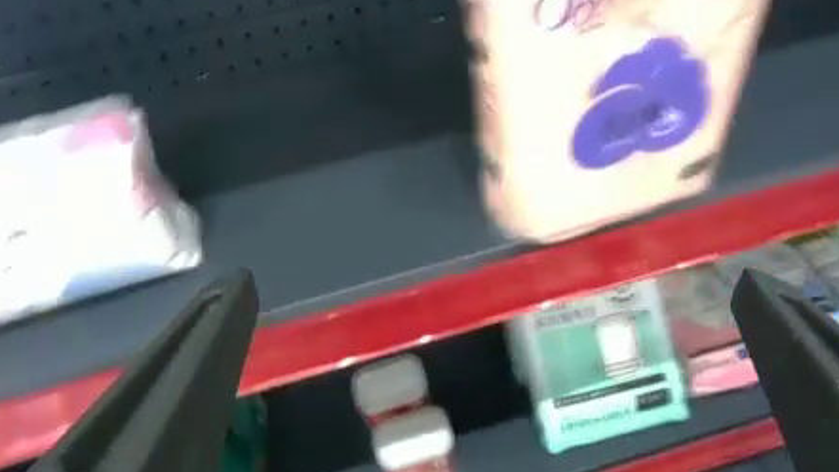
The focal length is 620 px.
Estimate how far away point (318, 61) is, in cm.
54.4
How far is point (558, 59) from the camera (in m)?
0.29
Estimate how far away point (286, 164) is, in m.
0.47
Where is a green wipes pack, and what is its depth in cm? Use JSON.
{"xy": [594, 358], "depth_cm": 71.7}
